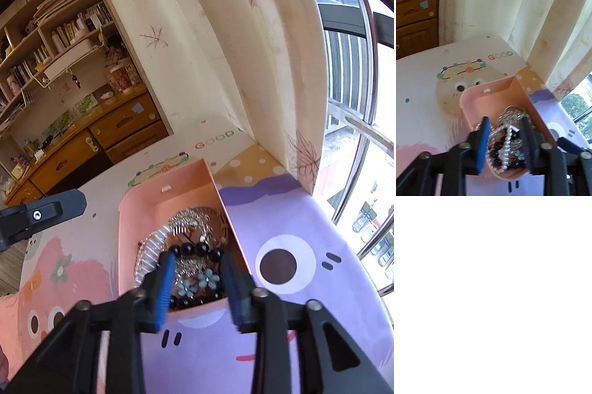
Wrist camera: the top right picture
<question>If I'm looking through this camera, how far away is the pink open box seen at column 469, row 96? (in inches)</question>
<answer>About 10.0 inches.</answer>
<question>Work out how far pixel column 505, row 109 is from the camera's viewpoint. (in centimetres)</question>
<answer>Approximately 28.4 centimetres.</answer>
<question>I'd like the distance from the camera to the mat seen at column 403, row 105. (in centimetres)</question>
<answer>23.9 centimetres.</answer>
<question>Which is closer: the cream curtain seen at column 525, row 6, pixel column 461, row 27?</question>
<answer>the cream curtain seen at column 525, row 6</answer>
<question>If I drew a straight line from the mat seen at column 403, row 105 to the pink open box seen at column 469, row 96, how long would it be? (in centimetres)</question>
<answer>My estimate is 15.4 centimetres.</answer>
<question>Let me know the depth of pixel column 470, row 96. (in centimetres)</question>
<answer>It's about 25.6 centimetres away.</answer>
